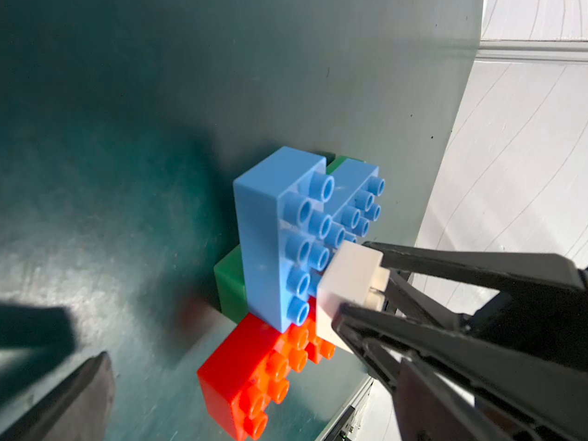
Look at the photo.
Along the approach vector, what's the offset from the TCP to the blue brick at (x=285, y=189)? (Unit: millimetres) 32 millimetres.
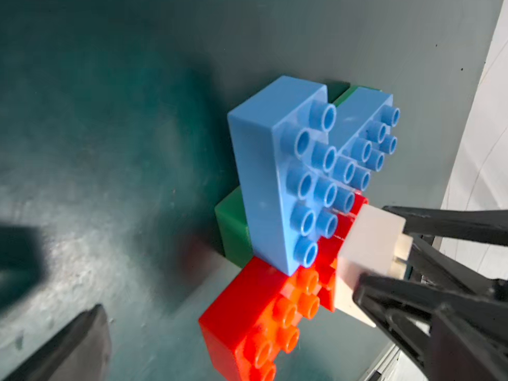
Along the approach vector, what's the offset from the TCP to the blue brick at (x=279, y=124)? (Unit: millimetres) 32 millimetres.
